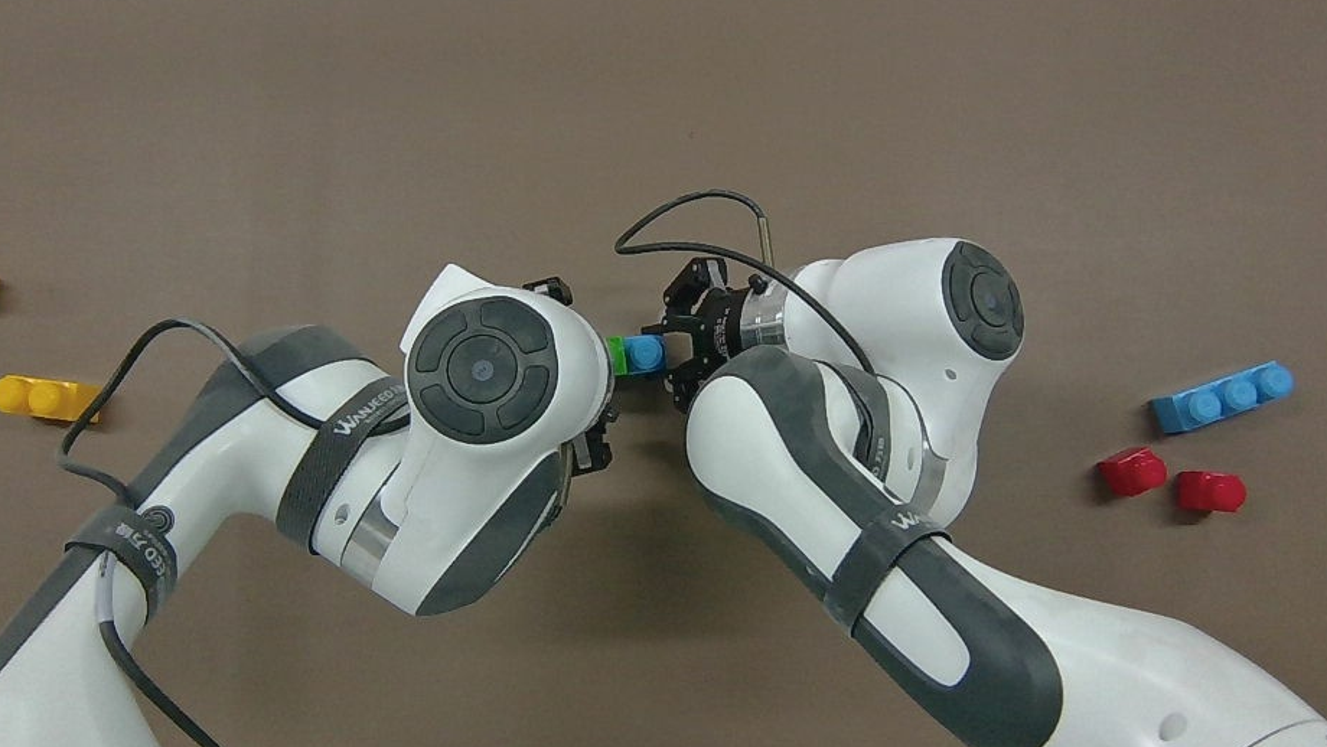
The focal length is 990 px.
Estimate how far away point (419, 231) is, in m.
0.877
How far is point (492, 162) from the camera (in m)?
0.878
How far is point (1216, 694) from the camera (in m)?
0.386
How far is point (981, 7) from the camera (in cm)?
88.9
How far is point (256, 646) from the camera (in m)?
0.819
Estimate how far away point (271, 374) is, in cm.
48.7
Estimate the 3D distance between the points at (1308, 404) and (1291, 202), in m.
0.180
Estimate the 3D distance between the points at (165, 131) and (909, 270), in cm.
68.8
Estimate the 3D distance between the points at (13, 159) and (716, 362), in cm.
66.5
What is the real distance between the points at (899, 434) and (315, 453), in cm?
30.4
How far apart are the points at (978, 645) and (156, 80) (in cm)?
84.3
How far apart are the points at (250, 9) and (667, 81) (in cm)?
38.1
